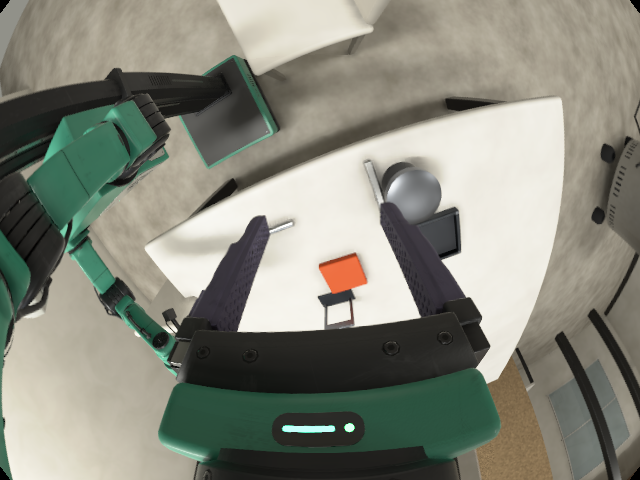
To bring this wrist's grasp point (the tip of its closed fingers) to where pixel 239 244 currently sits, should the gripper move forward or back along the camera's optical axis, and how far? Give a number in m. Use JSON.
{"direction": "back", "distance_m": 0.037}

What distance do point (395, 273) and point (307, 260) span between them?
11.27 inches

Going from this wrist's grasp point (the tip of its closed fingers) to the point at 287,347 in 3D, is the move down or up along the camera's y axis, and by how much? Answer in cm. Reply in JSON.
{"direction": "down", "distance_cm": 4.4}

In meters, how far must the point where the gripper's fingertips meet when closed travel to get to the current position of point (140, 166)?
0.344

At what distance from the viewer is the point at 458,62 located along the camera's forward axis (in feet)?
2.931

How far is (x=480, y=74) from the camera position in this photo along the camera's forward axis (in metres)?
0.907

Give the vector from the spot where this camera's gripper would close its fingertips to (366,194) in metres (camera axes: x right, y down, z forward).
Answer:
(0.116, -0.101, 0.421)

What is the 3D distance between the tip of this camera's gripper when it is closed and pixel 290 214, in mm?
469

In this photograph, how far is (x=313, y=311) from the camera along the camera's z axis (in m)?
0.840

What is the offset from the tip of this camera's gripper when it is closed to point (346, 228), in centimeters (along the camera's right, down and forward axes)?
(7.0, -1.7, 47.8)

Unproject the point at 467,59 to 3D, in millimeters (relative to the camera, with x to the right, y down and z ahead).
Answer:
(835, -1022, 872)

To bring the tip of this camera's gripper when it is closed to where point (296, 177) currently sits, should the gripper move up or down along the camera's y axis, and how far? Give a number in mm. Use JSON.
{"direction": "up", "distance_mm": 140}

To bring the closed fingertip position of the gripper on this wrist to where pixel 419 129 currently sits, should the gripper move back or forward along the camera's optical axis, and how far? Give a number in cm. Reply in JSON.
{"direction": "forward", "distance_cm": 32.2}

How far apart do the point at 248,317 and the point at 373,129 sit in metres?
1.113

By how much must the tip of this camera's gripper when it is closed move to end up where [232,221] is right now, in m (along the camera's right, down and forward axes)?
(-0.252, -0.038, 0.474)

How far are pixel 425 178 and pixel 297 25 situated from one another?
64.4 cm

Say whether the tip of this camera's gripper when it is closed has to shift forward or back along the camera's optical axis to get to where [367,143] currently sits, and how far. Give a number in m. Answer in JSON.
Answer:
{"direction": "forward", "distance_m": 0.352}

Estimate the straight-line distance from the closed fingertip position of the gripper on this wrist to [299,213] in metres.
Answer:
0.463

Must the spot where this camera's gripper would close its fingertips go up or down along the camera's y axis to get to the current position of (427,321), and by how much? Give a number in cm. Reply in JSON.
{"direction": "down", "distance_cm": 3.8}

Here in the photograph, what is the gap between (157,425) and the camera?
142.6 centimetres
